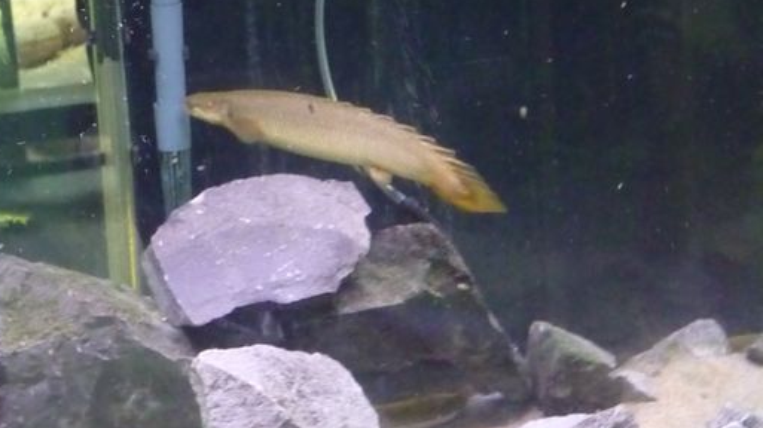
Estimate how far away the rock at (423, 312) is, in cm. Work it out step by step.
Opposite edges: (286, 336), (511, 338)
Real span ~ 18.5 cm
Span in the image = sqrt((511 - 286)**2 + (338 - 336)**2) = 225 px
Focal length ~ 1670 px
Depth = focal length * real span / span in the image = 1670 * 18.5 / 225 = 137.3 cm
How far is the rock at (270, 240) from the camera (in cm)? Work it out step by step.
Opposite edges: (142, 268), (371, 210)
Real span ~ 18.6 cm
Span in the image = sqrt((371 - 142)**2 + (268 - 210)**2) = 236 px
Depth = focal length * real span / span in the image = 1670 * 18.6 / 236 = 131.6 cm
